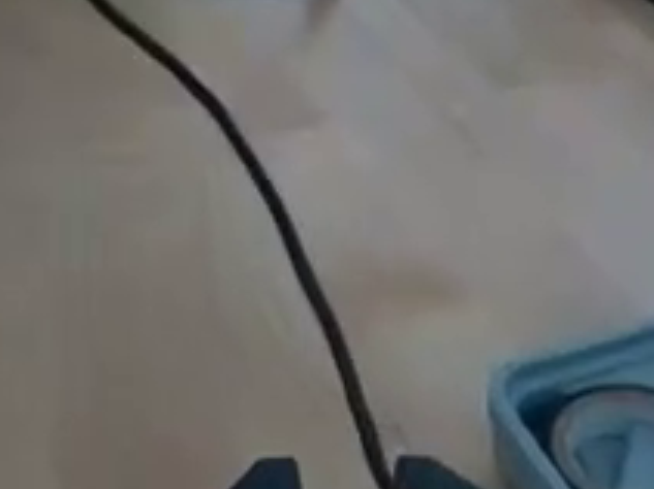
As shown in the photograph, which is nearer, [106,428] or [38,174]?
[106,428]

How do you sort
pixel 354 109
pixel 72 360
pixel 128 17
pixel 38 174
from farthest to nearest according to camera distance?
pixel 128 17 > pixel 354 109 > pixel 38 174 > pixel 72 360

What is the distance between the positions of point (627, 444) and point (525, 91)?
0.623 ft

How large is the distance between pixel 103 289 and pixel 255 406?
0.06m

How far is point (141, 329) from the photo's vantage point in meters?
0.28

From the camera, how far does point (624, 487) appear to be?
0.23 m

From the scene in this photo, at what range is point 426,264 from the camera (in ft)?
1.02

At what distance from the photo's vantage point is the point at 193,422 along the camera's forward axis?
257 millimetres

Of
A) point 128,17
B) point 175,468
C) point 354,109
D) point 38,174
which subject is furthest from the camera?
point 128,17

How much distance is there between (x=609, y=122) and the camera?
381mm

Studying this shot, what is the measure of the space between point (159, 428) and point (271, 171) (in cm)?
11.8

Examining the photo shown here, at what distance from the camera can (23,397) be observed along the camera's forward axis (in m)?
0.26

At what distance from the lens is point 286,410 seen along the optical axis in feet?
0.86

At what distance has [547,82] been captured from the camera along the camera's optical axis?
403 mm

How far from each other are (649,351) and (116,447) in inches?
5.34

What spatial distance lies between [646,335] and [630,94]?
0.17 metres

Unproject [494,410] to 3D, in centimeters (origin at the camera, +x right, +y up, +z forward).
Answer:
(3.9, -3.9, 23.6)

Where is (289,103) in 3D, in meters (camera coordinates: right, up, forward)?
(-0.015, 0.051, 0.379)

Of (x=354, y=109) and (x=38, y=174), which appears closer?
(x=38, y=174)

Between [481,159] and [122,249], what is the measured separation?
0.13m

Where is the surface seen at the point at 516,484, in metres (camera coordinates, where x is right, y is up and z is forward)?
(0.044, -0.056, 0.235)

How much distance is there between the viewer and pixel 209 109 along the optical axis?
37.2 cm
